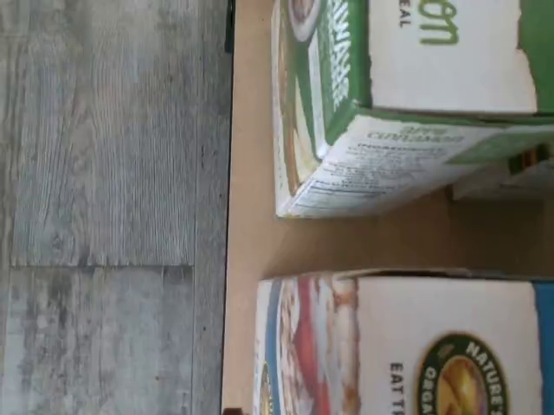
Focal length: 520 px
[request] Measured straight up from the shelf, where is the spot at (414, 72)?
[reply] approximately 8.0 inches
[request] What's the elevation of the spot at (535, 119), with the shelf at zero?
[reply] approximately 7.8 inches
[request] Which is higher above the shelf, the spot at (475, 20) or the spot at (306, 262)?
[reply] the spot at (475, 20)
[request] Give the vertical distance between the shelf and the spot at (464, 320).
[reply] approximately 8.0 inches
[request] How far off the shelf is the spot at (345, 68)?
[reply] approximately 7.8 inches
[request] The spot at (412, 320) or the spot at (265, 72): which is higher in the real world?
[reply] the spot at (412, 320)
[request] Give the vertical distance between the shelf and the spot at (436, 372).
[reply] approximately 8.0 inches
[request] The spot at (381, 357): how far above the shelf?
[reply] approximately 8.0 inches
